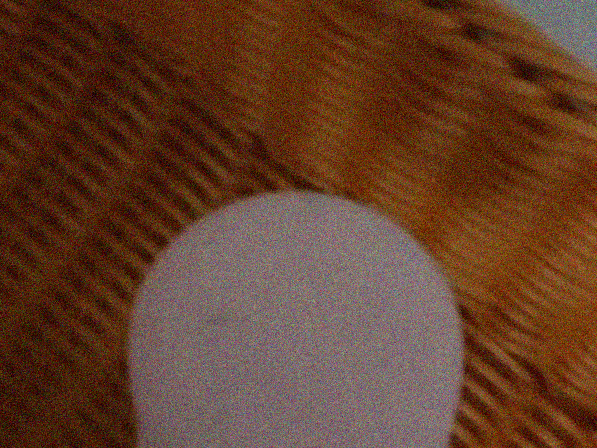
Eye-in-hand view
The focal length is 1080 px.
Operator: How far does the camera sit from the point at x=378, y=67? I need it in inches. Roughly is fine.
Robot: 9 in
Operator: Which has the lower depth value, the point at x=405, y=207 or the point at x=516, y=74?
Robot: The point at x=516, y=74
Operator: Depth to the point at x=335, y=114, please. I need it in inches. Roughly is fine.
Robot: 10 in
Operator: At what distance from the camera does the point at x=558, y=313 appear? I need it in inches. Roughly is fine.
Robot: 10 in
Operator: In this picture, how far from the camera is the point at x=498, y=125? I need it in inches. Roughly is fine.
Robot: 9 in
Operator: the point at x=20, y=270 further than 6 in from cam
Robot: Yep
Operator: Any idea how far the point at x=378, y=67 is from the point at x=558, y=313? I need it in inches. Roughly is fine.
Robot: 3 in
